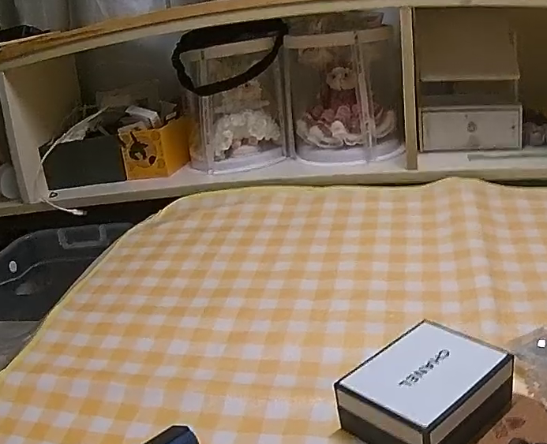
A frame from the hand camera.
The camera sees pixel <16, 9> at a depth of 1245 millimeters.
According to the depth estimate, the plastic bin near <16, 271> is 1021 millimeters from the camera.
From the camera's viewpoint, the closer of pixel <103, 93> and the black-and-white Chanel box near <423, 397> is the black-and-white Chanel box near <423, 397>.
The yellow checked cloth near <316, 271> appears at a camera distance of 691 millimeters.
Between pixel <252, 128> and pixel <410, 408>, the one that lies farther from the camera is pixel <252, 128>.
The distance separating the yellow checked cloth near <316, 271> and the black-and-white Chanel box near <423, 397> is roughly 292 millimeters.
